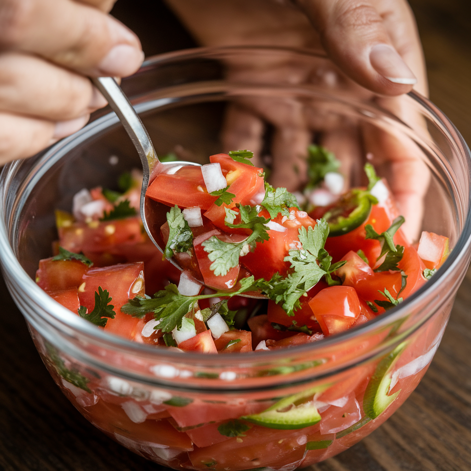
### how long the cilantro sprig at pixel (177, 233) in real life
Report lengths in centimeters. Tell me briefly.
around 1.5 centimetres

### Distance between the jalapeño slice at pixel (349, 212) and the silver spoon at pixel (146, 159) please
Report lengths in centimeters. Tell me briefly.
Around 7.2 centimetres, point to point.

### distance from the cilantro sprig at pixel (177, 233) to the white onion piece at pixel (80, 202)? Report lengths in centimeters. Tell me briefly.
7.7 centimetres or so.

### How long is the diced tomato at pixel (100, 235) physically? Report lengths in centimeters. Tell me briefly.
Approximately 3.0 centimetres.

